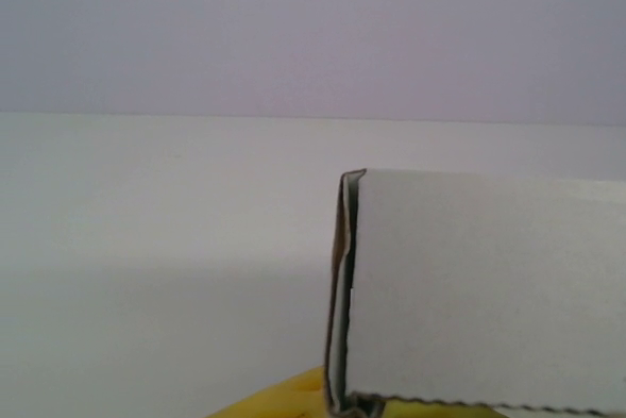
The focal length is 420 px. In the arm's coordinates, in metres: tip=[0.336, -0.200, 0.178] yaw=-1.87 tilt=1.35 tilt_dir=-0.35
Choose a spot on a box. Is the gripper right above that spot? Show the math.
Box: pixel (521, 296)
Spot straight below the gripper: below the picture
Error right in the picture ≈ 0.015 m
Error up in the picture ≈ -0.011 m, after correcting for the viewing angle (in raw pixels, the point is above the landing spot)
Picture right, in the arm's axes = (cos(yaw), sin(yaw)) = (cos(-1.87), sin(-1.87)) = (-0.295, -0.956)
Picture up, in the arm's axes = (-sin(yaw), cos(yaw)) = (0.956, -0.295)
Move = error right × picture right + error up × picture up = 0.015 × (-0.295, -0.956) + (-0.011) × (0.956, -0.295) = (-0.015, -0.011) m
Goal = tip + move = (0.336, -0.200) + (-0.015, -0.011) = (0.321, -0.211) m
Length of the move = √((-0.015)² + (-0.011)²) = 0.019 m
Lined up (within 0.02 m)? 0.019 < 0.02, so yes
